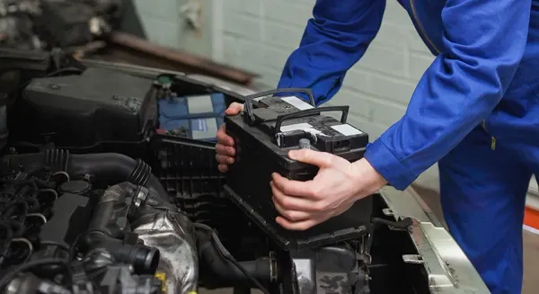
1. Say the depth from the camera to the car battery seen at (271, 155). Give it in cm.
151.2 cm.
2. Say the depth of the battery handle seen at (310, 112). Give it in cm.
161.0 cm.
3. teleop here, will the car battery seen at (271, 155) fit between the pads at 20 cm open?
No.
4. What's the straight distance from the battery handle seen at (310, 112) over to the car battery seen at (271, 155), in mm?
141 mm.
